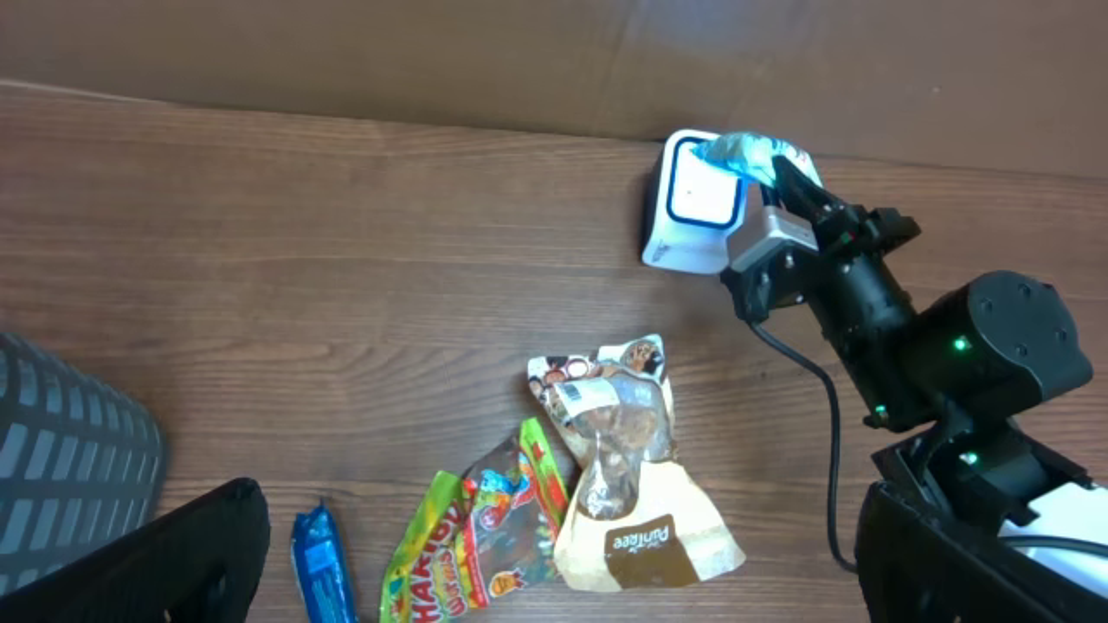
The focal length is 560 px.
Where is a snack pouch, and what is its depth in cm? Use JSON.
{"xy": [475, 551], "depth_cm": 44.2}
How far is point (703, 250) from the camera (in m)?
0.557
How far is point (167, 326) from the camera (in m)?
0.509
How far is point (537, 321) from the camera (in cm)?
56.2
